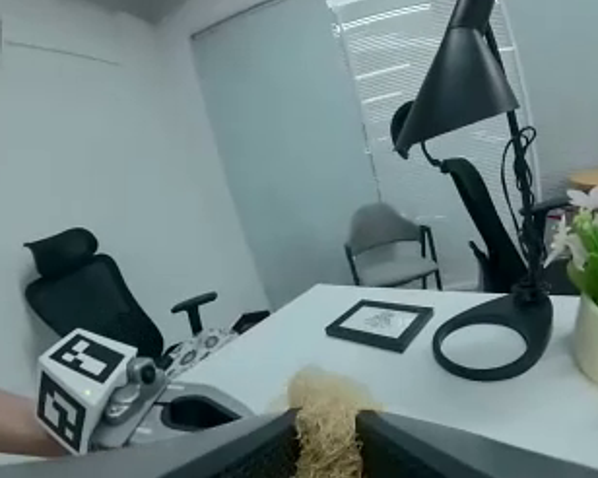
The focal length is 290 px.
1. Would you say pixel <171, 195> or pixel <84, 150> is farther from the camera?
pixel <171, 195>
2. Please determine how far apart pixel <171, 195> and pixel <461, 10> are. (Unit: m)
1.94 m
3. Estimate how far from the lens pixel <461, 10> is. (Unit: m)
0.27 m
